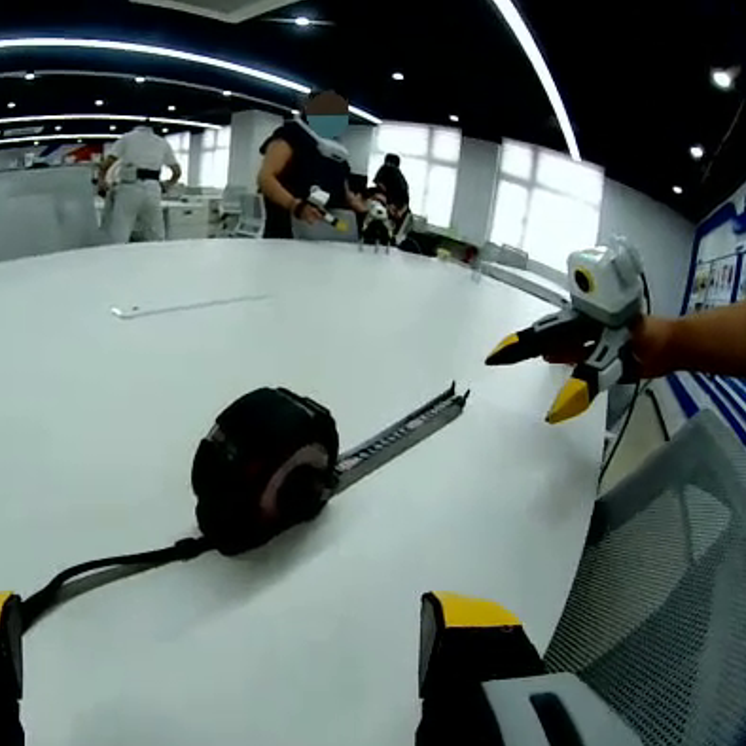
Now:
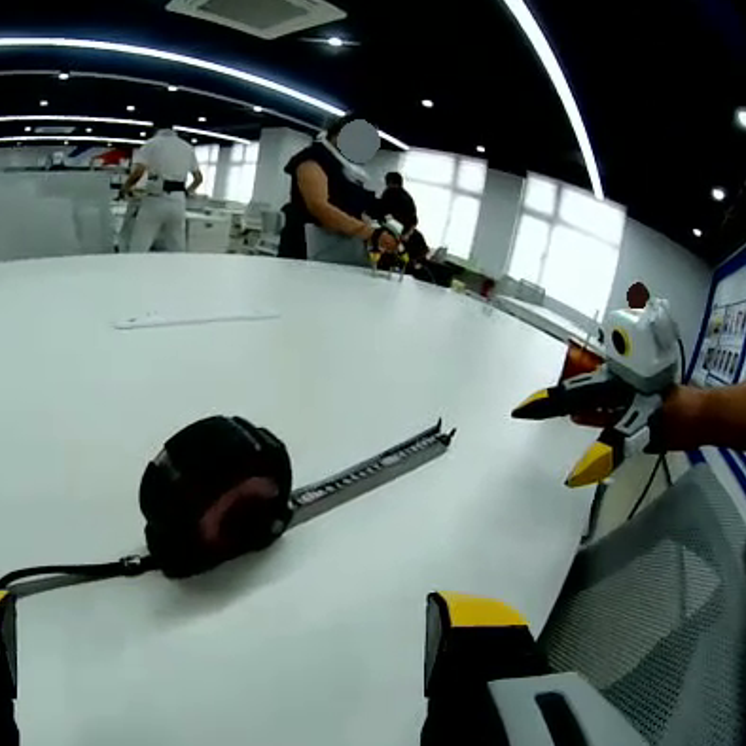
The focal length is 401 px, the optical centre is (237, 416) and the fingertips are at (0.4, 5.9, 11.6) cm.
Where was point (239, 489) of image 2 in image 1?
[294, 458]
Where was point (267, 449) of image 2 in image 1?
[318, 416]
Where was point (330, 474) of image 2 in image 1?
[361, 441]
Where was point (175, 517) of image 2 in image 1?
[231, 494]
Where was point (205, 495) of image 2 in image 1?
[263, 467]
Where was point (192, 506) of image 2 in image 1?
[251, 480]
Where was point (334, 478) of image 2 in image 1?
[366, 444]
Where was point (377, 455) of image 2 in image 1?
[401, 420]
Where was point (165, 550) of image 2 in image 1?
[219, 528]
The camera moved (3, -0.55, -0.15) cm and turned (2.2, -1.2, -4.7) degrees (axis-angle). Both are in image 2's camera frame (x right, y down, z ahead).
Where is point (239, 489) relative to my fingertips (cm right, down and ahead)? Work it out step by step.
In image 1: (294, 458)
Lens distortion: small
Corrected for the turn = (294, 458) rotated by (-2.2, 1.2, 4.7) degrees = (299, 479)
Parallax in x = 299 − 239 = 60 px
Pixels from centre = 299 − 237 = 62 px
Depth = (focal length × move right − pixels from centre × move ahead) / parallax = (401 × 3 − 62 × (-0.15)) / 60 = (1203 − (-9.3)) / 60 = 1212.3 / 60 = 20.2 cm
Right of the camera = (x − centre x) × depth / focal length = (239 − 237) × 20.2 / 401 = 0.1 cm
Down from the camera = (y − centre y) × depth / focal length = (489 − 416) × 20.2 / 401 = 3.7 cm
From the fingertips = (right, down, depth) − fingertips = (0.1, 3.7, 20.2) − (0.4, 5.9, 11.6) = (-0.3, -2.2, 8.6) cm
Would closing now pinch that exact spot? no
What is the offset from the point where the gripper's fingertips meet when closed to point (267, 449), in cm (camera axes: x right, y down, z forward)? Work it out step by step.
In image 1: (318, 416)
Lens distortion: small
Corrected for the turn = (318, 416) rotated by (-2.2, 1.2, 4.7) degrees = (326, 438)
Parallax in x = 326 − 267 = 59 px
Pixels from centre = 326 − 237 = 89 px
Depth = (focal length × move right − pixels from centre × move ahead) / parallax = (401 × 3 − 89 × (-0.15)) / 59 = (1203 − (-13.35)) / 59 = 1216.35 / 59 = 20.6 cm
Right of the camera = (x − centre x) × depth / focal length = (267 − 237) × 20.6 / 401 = 1.5 cm
Down from the camera = (y − centre y) × depth / focal length = (449 − 416) × 20.6 / 401 = 1.7 cm
From the fingertips = (right, down, depth) − fingertips = (1.5, 1.7, 20.6) − (0.4, 5.9, 11.6) = (1.1, -4.2, 9.0) cm
Would closing now pinch that exact spot? no
